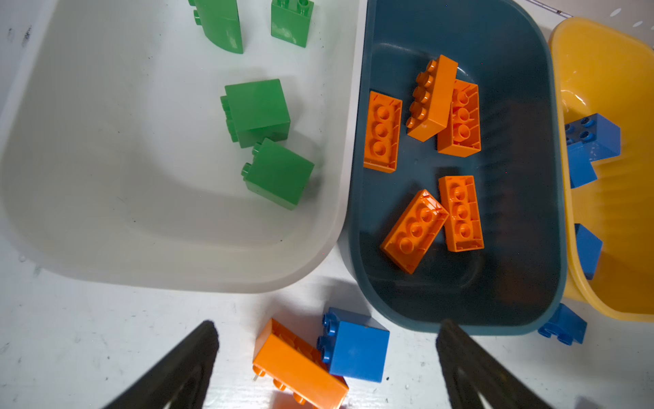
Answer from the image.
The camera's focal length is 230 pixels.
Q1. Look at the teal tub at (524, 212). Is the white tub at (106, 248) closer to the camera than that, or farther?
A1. closer

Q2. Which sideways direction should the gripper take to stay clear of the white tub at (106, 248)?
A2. right

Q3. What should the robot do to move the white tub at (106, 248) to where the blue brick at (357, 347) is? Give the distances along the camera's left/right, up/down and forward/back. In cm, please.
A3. right by 14.2 cm, then down by 6.9 cm, then forward by 3.1 cm

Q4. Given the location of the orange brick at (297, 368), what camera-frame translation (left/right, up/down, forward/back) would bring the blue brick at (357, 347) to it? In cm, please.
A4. left by 3.9 cm, then down by 0.7 cm, then back by 1.0 cm

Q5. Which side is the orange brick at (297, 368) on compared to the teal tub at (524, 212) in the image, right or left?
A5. left

